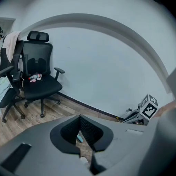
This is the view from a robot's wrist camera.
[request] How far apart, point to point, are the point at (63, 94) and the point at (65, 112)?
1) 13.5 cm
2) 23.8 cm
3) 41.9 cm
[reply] 3
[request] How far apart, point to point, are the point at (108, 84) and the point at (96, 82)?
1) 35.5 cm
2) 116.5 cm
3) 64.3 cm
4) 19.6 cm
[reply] 4
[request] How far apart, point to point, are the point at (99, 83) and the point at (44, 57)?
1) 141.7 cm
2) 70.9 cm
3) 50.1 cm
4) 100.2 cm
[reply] 4
